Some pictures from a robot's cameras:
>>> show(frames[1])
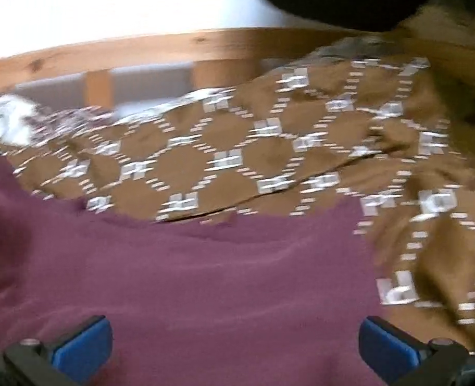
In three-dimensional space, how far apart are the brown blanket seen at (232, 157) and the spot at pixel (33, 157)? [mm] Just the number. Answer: 273
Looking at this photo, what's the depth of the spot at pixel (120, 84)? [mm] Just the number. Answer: 614
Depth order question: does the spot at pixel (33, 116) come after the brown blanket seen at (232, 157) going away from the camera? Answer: Yes
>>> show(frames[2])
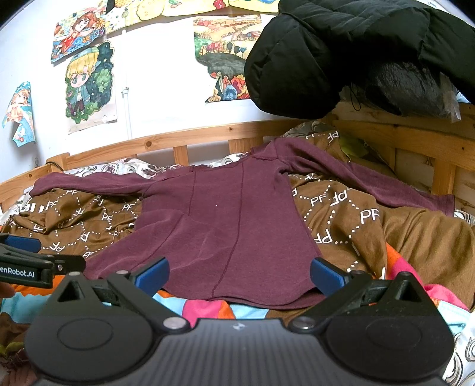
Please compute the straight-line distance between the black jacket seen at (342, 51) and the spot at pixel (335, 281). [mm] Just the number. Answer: 451
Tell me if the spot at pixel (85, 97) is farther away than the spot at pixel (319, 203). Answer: Yes
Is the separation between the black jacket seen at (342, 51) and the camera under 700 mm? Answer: Yes
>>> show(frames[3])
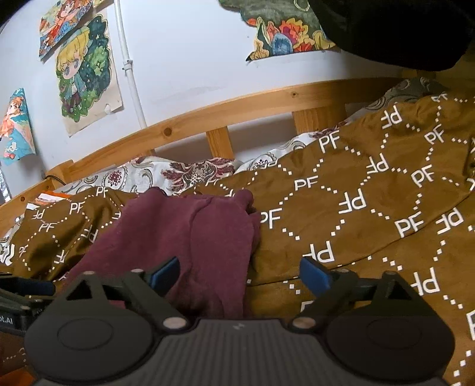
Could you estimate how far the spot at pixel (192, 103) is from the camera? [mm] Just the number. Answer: 476
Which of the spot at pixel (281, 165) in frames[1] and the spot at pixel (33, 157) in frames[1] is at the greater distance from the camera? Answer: spot at pixel (33, 157) in frames[1]
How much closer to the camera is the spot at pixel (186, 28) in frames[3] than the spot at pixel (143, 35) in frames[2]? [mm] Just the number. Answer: 181
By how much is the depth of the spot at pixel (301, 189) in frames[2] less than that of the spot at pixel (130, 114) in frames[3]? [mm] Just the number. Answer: 65
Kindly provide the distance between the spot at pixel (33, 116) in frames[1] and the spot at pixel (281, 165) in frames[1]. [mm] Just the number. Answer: 423
